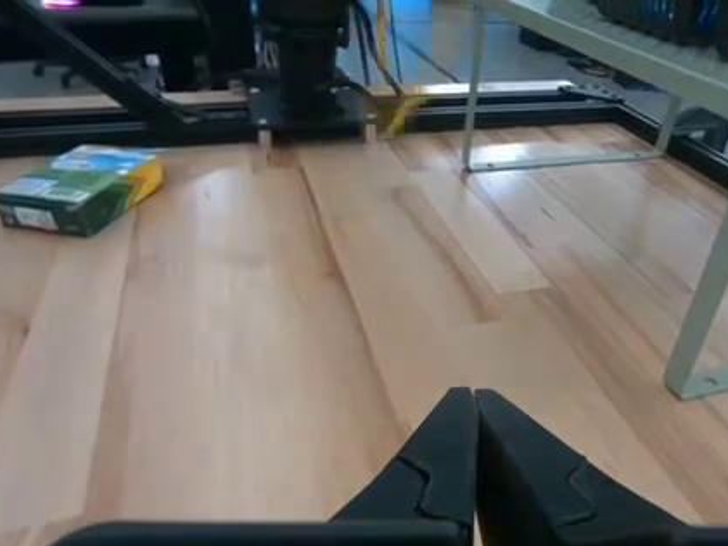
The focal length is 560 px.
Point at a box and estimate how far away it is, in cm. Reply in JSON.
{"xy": [70, 197], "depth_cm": 38.9}
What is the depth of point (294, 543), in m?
0.03
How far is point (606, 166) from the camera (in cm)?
56.9
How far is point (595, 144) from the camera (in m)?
0.62
